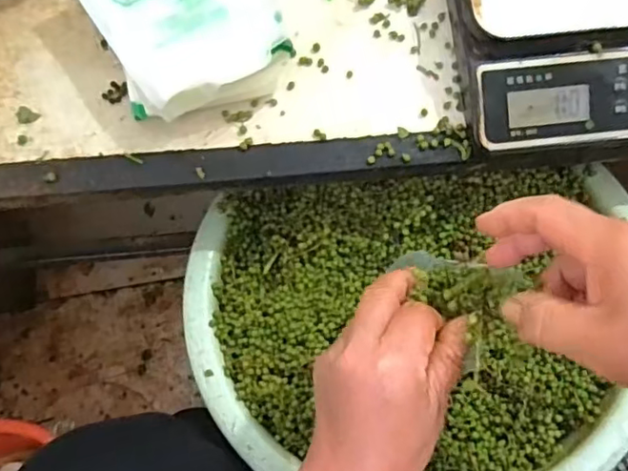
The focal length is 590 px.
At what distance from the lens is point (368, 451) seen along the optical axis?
0.292 m

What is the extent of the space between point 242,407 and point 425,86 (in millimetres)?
283

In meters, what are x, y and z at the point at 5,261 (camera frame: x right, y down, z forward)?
(-0.425, 0.040, 0.852)

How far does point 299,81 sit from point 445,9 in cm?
13.0

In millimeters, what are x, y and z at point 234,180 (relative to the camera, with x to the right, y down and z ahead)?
(-56, -38, 443)

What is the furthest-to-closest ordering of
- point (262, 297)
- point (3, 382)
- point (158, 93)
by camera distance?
1. point (3, 382)
2. point (262, 297)
3. point (158, 93)

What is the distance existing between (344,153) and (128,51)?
163 mm

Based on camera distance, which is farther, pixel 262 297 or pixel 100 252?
pixel 100 252

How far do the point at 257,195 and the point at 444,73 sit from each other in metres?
0.185

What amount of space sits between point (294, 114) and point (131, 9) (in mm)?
132

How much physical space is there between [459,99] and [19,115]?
328 millimetres

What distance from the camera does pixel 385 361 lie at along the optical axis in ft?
0.948

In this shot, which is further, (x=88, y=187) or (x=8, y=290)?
(x=8, y=290)

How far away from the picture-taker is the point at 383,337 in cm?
30.2

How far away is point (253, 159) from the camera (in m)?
0.446

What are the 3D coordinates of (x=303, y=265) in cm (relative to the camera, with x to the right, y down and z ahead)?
(-0.7, 2.7, 49.3)

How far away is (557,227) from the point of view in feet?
0.884

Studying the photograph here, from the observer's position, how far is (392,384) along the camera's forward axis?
286 millimetres

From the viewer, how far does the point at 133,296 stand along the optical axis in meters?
0.895

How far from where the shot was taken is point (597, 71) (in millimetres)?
425

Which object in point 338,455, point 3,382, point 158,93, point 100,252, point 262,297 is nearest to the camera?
point 338,455

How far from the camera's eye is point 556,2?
1.400 feet
